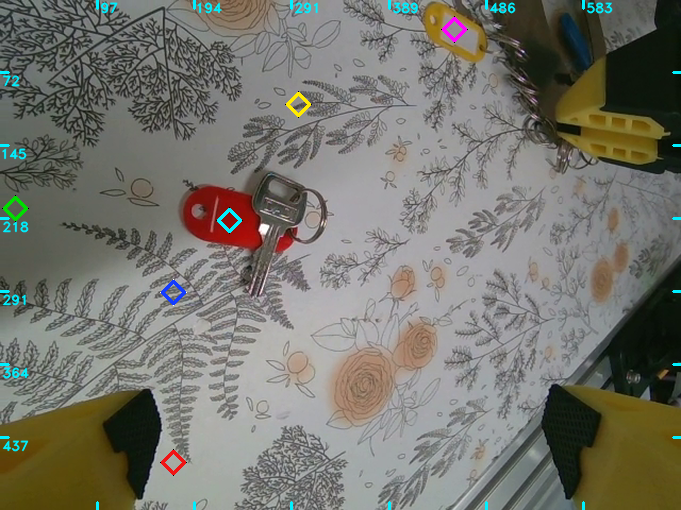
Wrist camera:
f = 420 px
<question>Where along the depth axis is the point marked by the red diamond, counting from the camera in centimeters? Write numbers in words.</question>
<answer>sixteen centimetres</answer>
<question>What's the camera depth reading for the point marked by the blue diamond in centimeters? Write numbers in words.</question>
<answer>sixteen centimetres</answer>
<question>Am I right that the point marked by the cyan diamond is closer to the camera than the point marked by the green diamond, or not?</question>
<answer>nope</answer>
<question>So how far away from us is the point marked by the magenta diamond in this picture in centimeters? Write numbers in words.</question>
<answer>twenty-four centimetres</answer>
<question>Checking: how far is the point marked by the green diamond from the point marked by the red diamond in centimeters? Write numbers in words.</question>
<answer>eleven centimetres</answer>
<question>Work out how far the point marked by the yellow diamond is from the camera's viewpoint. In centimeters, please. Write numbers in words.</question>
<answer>nineteen centimetres</answer>
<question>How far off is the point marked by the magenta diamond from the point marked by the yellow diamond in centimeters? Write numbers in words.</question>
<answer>twelve centimetres</answer>
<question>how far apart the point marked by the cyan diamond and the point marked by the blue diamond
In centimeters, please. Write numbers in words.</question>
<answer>four centimetres</answer>
